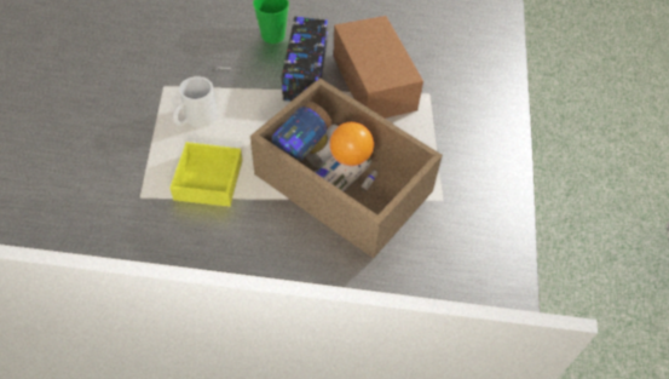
The estimated depth of the mug at [196, 109] from the camera is 132 centimeters.
Straight-line distance, the mug at [196, 109] to the box at [376, 67]: 38 centimeters.
The distance between the lens and the cup at [271, 22] is 146 centimeters.
The distance from the camera to the box at [376, 67] comes out to 135 centimeters.
Relative to the camera, pixel [332, 204] sits at a depth of 116 centimeters.
